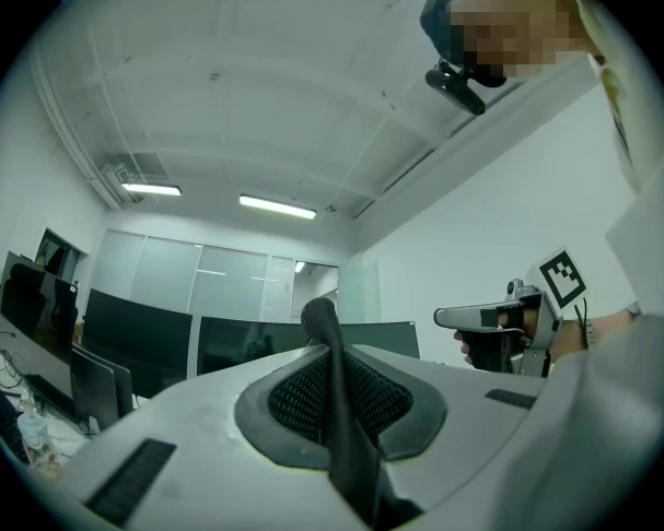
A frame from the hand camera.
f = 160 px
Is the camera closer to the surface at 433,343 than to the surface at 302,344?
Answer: no
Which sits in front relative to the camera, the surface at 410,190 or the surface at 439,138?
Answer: the surface at 439,138
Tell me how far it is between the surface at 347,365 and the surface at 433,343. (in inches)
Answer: 74.9 in
